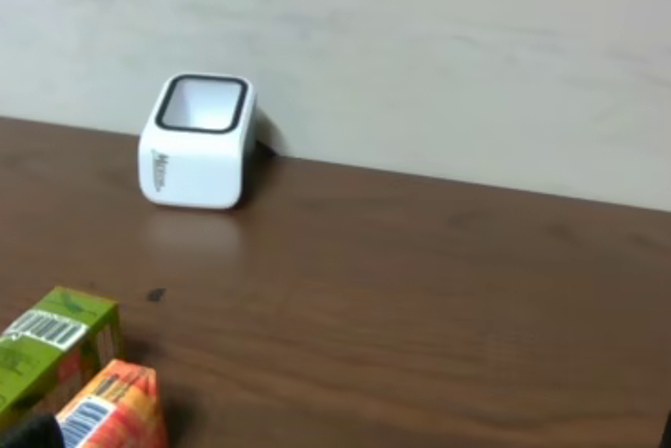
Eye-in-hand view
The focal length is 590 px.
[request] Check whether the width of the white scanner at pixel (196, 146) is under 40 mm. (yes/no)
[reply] No.
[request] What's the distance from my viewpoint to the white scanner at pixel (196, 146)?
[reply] About 484 mm.
